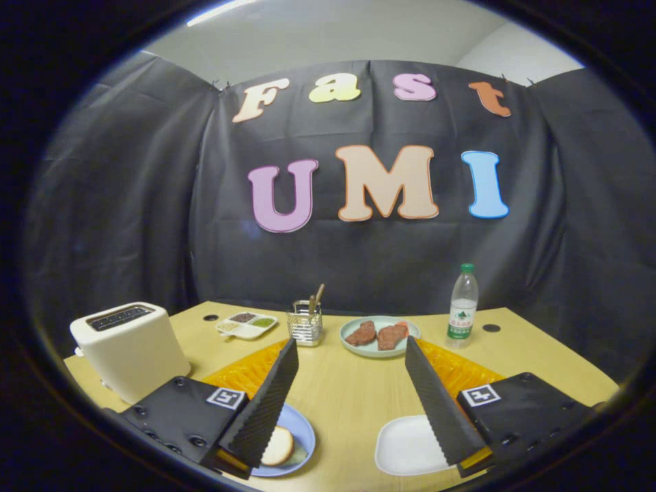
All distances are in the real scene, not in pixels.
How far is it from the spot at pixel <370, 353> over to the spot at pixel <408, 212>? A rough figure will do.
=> 584 millimetres
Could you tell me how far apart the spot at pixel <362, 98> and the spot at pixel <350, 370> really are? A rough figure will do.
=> 1169 millimetres
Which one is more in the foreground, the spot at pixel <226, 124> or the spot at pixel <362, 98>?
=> the spot at pixel <362, 98>
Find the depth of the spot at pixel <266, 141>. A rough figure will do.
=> 922 millimetres
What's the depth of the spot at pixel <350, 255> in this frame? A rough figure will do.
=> 848 millimetres
